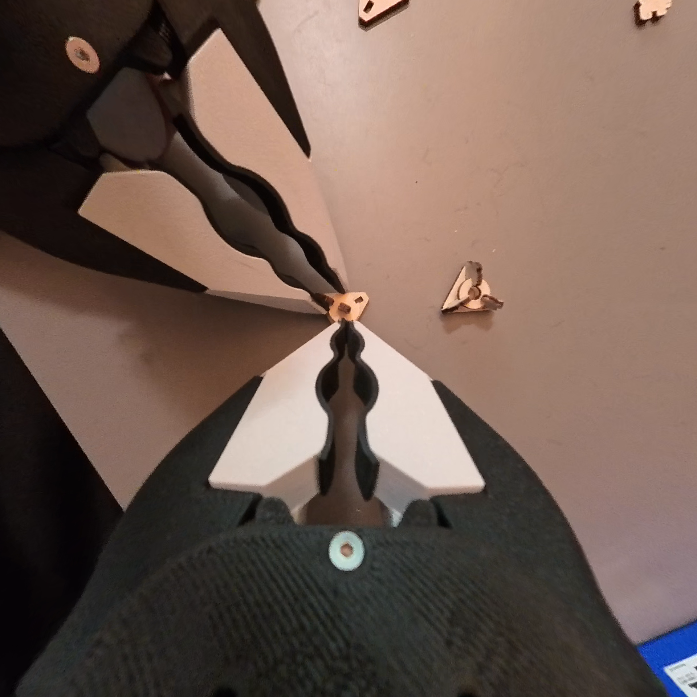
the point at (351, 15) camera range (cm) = 15.4
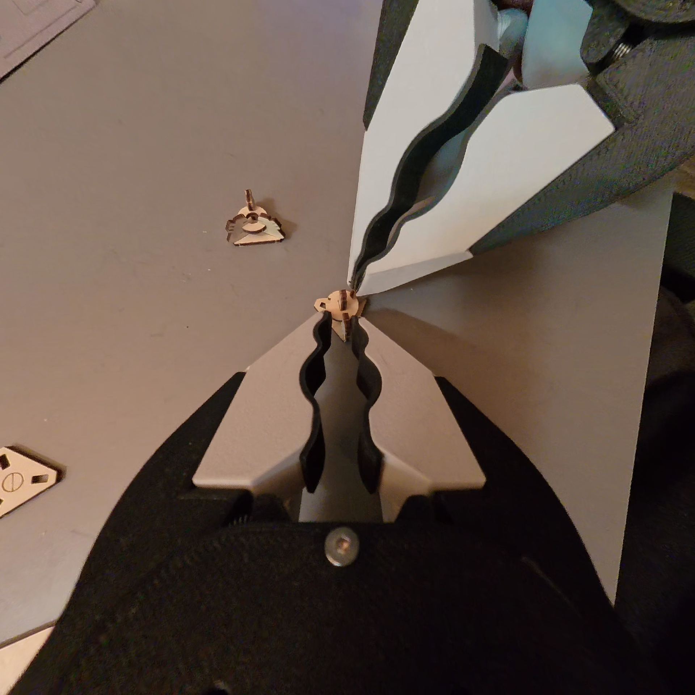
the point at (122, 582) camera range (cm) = 4.9
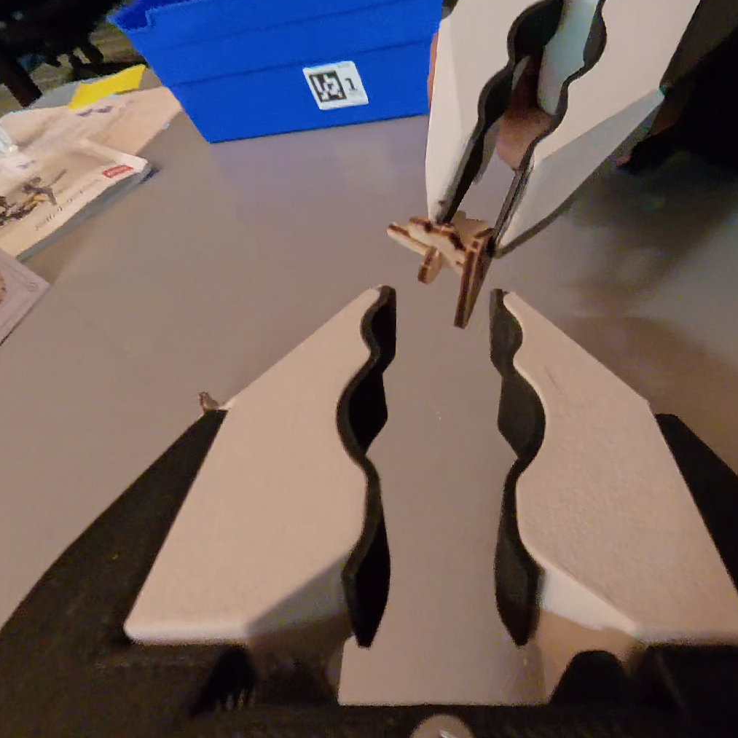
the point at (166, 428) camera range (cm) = 29.1
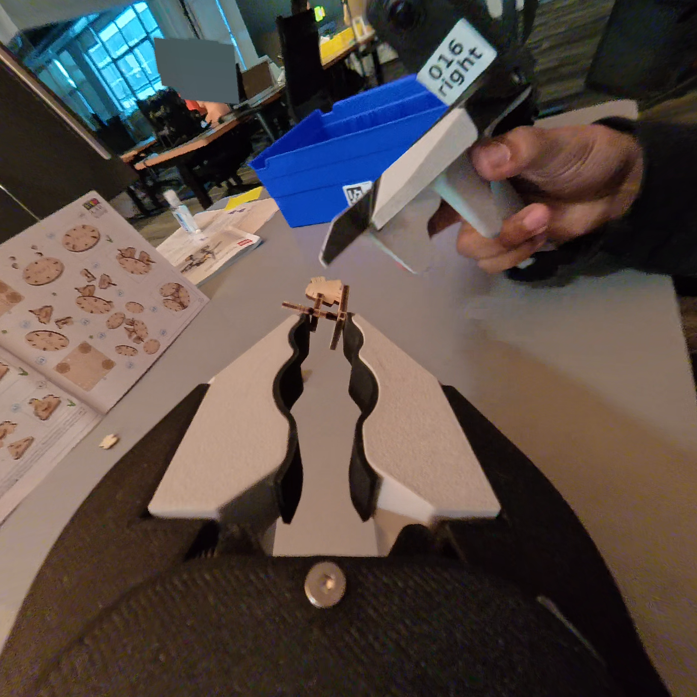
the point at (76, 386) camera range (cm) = 32.5
